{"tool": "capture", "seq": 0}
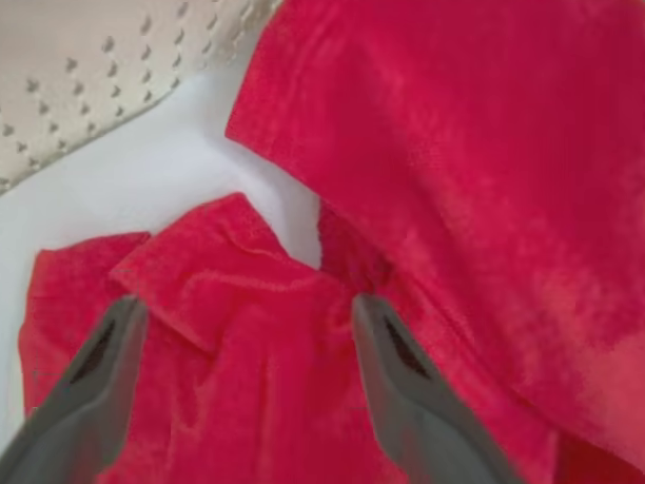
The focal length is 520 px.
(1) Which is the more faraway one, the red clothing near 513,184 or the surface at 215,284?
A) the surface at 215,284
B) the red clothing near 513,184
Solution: A
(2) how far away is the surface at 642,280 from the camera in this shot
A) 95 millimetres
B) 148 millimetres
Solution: B
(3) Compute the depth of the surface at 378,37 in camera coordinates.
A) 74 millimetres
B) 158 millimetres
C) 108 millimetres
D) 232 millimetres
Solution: B
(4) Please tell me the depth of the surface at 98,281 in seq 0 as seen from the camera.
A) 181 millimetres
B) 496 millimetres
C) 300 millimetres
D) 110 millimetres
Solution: A
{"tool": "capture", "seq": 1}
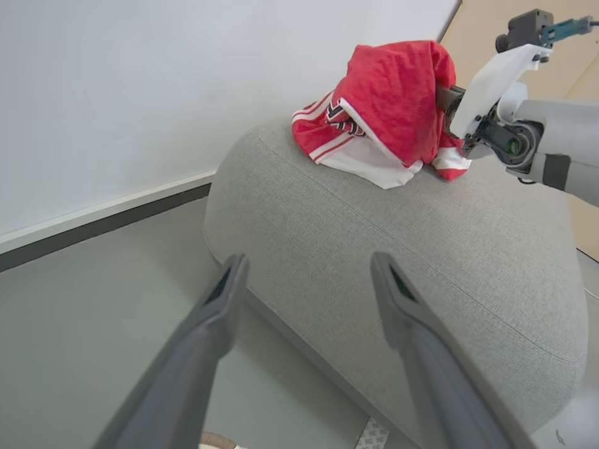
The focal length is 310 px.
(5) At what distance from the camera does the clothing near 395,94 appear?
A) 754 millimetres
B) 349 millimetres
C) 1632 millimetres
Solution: B
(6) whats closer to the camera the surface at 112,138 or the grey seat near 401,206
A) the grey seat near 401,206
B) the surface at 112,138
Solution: A
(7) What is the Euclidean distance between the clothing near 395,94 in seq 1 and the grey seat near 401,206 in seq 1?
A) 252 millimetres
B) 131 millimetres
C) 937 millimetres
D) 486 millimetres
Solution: B
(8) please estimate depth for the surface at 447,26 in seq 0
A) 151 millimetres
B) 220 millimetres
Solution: A
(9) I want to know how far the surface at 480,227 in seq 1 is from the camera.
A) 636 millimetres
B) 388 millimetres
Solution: B
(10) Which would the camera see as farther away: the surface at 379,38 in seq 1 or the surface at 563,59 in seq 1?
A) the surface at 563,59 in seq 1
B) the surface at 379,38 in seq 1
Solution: A
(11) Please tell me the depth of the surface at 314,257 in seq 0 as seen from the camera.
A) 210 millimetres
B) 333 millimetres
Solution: A
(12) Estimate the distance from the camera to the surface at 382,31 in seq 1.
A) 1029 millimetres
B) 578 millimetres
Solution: A
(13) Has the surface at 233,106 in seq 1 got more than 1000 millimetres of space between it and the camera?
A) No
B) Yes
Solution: A
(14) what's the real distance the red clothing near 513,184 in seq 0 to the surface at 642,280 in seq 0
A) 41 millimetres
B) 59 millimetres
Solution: A
